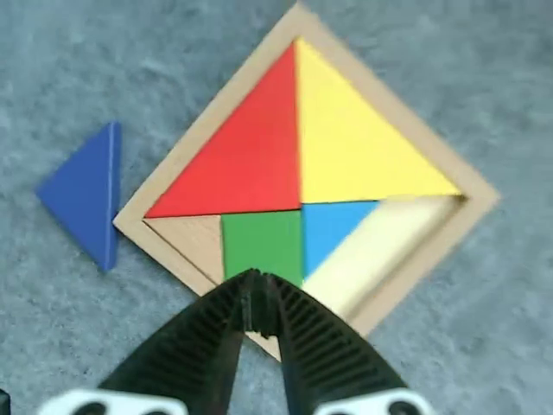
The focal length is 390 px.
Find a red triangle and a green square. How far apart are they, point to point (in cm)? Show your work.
Red triangle: pixel (247, 160), depth ≈ 16.7 cm
Green square: pixel (262, 241), depth ≈ 17.2 cm
Gap across the image ≈ 3.6 cm
Depth gap = 17.2 − 16.7 = 0.5 cm
Total distance = √(gap across the image² + depth gap²) = √(3.6² + 0.5²) = 3.6 cm
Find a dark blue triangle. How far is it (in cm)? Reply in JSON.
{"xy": [82, 194], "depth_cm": 16.9}
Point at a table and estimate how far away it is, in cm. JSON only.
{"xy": [485, 51], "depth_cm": 16.9}
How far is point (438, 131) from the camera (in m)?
0.174
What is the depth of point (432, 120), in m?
0.173
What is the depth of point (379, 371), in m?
0.085
